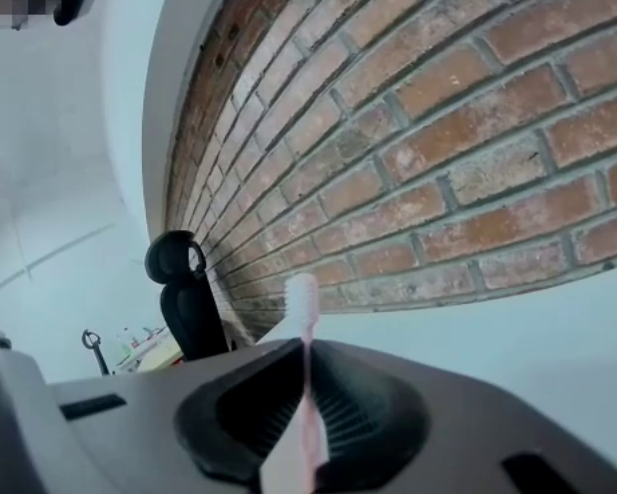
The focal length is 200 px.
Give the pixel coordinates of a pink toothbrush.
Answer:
[303, 303]

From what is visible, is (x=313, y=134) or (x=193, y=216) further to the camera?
(x=193, y=216)

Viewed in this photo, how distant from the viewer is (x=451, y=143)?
0.586 feet

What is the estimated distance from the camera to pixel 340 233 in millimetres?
337

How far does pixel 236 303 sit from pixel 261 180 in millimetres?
643

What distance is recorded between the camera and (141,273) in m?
1.89

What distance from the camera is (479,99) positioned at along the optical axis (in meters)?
0.14

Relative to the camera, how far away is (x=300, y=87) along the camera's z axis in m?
0.26

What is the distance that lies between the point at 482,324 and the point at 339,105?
341 millimetres

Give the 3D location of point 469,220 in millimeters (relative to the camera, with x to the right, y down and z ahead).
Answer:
(190, -31, 199)

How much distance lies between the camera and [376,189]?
0.863 ft

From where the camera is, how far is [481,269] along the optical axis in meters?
0.21

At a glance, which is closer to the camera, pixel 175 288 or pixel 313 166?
pixel 313 166

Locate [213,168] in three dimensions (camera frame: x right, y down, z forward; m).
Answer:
(-0.268, -0.220, 0.520)

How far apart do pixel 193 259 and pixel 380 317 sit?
0.68 metres

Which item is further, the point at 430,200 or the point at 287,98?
the point at 287,98

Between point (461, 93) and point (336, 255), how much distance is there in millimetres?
299

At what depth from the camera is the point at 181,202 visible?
824mm
